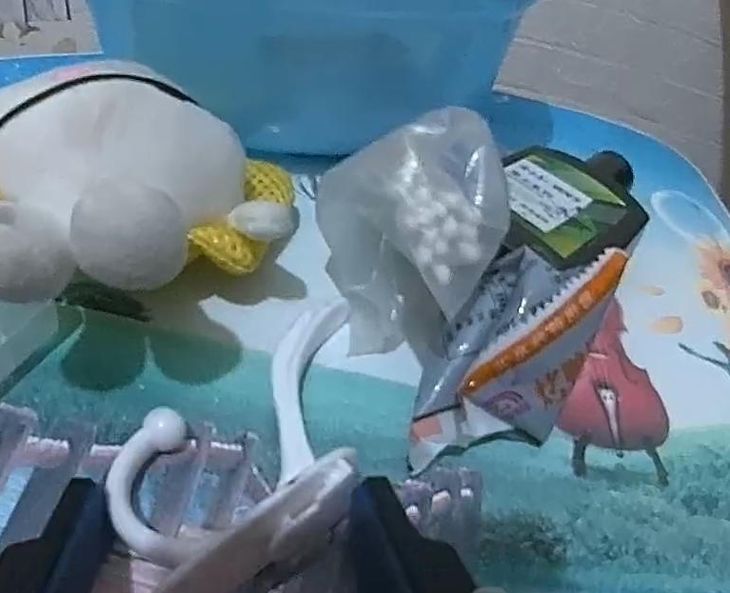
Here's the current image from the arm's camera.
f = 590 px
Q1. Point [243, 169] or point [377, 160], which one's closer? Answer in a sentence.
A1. The closer one is point [377, 160].

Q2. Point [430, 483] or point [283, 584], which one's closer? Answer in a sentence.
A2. The closer one is point [283, 584].

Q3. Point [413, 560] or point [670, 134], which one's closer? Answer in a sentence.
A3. The closer one is point [413, 560].

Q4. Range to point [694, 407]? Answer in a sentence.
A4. That's 16.7 cm.

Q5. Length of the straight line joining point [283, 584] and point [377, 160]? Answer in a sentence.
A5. I get 9.6 cm.

